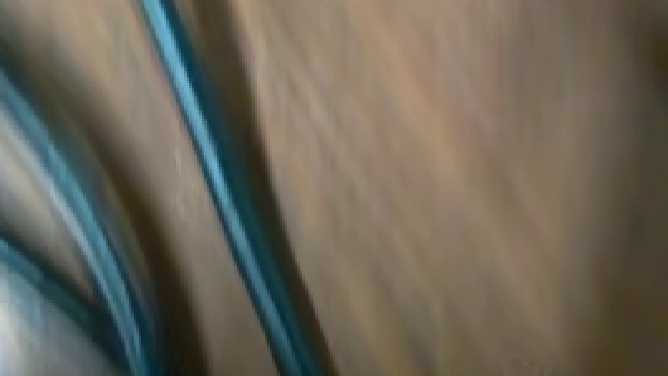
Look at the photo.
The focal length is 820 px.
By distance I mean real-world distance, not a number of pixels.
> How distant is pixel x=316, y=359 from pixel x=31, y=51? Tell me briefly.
From pixel x=31, y=51 to pixel x=316, y=359 it is 4.9 cm.
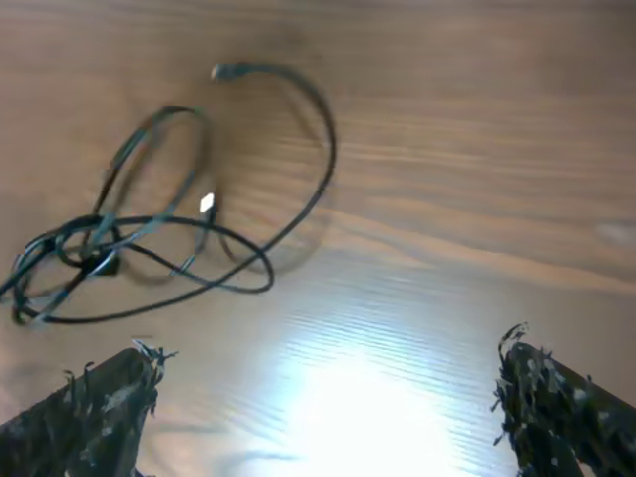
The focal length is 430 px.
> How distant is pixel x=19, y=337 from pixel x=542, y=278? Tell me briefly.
From pixel x=542, y=278 to pixel x=19, y=337 it is 55.7 cm.
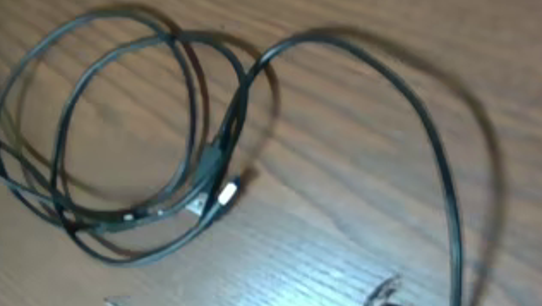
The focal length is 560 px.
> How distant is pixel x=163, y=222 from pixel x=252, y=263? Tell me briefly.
From pixel x=252, y=263 to pixel x=163, y=222 it is 6.4 cm.
